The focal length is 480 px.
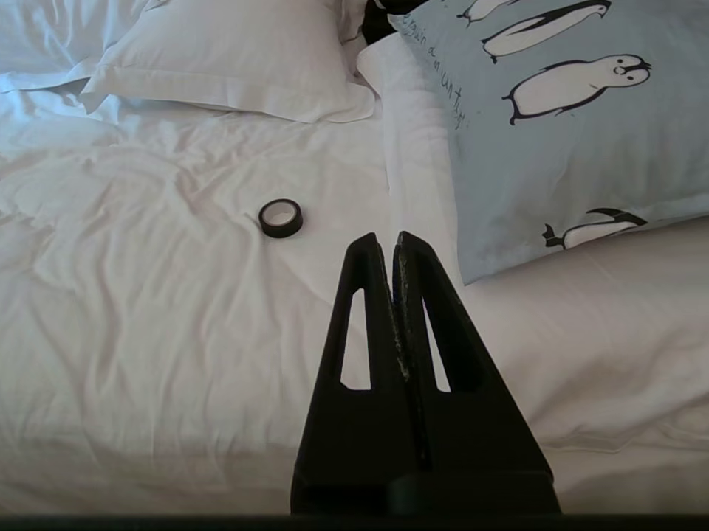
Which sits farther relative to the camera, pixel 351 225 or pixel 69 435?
pixel 351 225

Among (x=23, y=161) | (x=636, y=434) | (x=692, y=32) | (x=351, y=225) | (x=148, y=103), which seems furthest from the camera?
(x=148, y=103)

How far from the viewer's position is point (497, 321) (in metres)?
0.376

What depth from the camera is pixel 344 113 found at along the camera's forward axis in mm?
817

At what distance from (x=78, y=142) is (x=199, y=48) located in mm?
250

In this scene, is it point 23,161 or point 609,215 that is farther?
point 23,161

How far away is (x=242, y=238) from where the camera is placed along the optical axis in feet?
1.922

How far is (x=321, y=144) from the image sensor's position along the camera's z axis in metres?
0.752

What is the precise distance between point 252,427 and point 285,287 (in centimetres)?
16.0

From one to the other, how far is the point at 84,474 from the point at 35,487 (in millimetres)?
54

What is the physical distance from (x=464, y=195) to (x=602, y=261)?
0.137 m

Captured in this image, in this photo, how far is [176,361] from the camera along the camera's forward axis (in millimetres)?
465

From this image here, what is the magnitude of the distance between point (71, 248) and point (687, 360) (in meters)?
0.649

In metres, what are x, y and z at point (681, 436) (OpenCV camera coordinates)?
(0.251, 0.132, 0.359)

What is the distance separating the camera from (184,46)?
0.776 meters

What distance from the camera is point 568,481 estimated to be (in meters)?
0.364

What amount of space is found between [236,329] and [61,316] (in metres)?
0.192

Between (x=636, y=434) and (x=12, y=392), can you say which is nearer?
(x=636, y=434)

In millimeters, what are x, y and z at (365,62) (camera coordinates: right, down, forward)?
(19, -377, 878)

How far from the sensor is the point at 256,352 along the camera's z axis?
0.466 meters

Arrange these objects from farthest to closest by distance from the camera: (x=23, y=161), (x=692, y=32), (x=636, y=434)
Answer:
(x=23, y=161)
(x=692, y=32)
(x=636, y=434)

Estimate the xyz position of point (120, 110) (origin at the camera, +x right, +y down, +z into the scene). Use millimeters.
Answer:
(-415, -274, 836)

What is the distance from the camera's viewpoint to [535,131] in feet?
1.313
